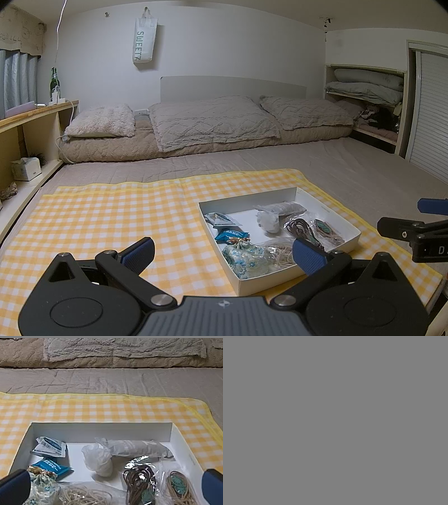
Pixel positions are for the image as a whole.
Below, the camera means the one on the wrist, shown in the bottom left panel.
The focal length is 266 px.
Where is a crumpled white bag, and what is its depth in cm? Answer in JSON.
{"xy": [98, 461], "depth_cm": 45.7}
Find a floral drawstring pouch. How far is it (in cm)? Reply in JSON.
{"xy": [40, 489], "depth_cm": 38.1}
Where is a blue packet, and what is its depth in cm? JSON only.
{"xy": [56, 467], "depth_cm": 47.1}
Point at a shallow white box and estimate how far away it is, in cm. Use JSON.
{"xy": [185, 455], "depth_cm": 50.3}
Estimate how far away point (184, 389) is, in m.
0.900
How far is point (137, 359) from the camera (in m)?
1.097
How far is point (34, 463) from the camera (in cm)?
48.5
